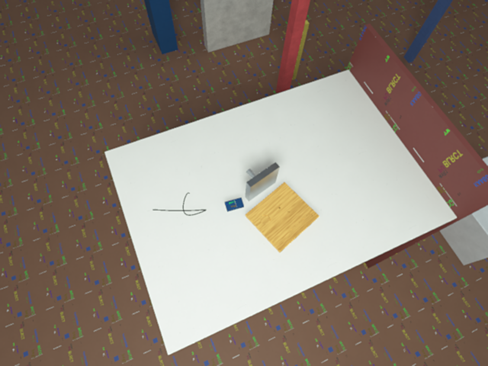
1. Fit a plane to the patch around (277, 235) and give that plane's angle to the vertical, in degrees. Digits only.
90
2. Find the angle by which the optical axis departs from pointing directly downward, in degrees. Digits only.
25
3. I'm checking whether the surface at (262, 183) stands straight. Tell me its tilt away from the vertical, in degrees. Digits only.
1
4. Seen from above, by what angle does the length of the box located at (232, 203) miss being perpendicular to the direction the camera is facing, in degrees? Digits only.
17
